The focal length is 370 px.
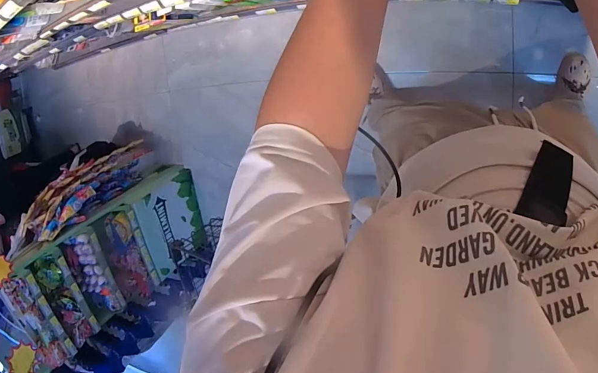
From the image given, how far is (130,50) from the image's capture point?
170.9 centimetres

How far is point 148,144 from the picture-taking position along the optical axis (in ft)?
6.33

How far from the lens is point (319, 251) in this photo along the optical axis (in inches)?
9.81

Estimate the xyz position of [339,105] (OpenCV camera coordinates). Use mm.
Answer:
(33, -68, 302)

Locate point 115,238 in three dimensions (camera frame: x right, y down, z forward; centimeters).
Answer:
(-83.7, 23.4, 148.2)

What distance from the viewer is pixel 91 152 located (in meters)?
1.61

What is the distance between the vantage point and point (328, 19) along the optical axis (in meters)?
0.28

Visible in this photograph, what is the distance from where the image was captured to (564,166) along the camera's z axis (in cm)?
29.1

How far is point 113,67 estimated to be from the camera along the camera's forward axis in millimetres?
1811

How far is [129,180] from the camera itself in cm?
172.0

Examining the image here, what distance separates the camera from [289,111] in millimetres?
303
